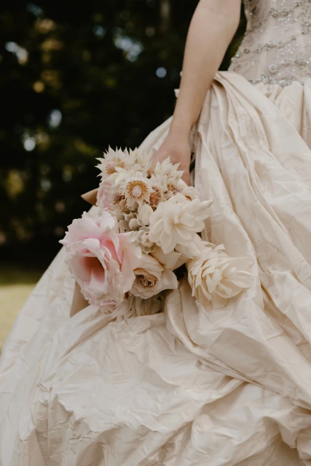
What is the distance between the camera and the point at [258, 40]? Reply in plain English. Looks like 1.6 m.
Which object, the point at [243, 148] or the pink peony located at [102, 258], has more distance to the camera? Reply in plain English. The point at [243, 148] is deeper.
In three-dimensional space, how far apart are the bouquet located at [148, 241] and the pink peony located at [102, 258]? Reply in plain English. I get 0.1 m.
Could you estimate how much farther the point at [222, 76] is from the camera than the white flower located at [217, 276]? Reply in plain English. I'd say 0.3 m.
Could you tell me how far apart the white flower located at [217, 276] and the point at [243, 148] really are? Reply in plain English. About 0.3 m apart.
